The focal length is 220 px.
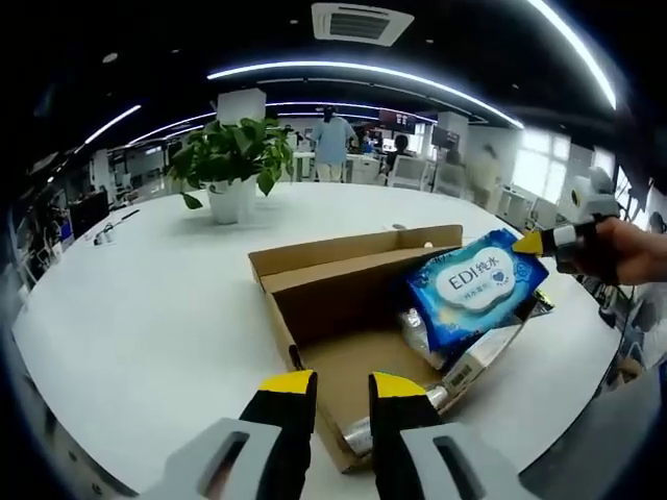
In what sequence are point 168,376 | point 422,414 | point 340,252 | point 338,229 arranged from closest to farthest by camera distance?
point 422,414, point 168,376, point 340,252, point 338,229

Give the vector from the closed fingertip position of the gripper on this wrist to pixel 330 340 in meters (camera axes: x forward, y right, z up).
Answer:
(0.132, -0.012, -0.035)

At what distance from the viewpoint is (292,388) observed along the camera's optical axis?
0.269 ft

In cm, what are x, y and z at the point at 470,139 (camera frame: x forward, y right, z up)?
(413.0, 322.6, 330.7)

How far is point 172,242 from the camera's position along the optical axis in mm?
449

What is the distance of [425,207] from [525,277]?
655 mm

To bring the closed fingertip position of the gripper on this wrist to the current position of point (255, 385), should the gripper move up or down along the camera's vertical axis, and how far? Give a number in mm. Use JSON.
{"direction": "down", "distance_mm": 73}

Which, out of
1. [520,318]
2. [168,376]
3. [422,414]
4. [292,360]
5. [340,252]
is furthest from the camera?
[340,252]

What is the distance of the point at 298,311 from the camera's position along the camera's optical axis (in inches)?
8.54

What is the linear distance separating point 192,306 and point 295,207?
476mm

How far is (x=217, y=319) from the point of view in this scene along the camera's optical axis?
0.267m

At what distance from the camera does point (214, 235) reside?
0.482 m

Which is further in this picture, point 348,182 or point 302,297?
point 348,182

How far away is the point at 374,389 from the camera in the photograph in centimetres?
8.8

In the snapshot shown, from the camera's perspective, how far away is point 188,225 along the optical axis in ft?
1.761

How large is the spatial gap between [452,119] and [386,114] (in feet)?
9.095

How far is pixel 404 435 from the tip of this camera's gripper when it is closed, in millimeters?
77

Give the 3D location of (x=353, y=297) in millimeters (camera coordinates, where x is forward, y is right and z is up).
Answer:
(246, 12, -31)

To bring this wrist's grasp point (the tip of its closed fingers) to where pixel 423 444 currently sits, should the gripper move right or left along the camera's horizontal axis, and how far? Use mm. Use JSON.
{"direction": "right", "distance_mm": 26}

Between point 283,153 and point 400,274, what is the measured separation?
0.481 m

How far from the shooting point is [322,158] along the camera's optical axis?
2.508 m

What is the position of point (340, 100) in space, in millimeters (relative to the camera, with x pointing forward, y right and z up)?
(4286, -69, 4228)

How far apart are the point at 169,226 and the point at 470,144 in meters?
6.038

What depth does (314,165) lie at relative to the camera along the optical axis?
2678 millimetres

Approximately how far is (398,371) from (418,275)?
0.119m

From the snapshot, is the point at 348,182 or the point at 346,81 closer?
the point at 348,182

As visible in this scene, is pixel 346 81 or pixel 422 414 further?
pixel 346 81
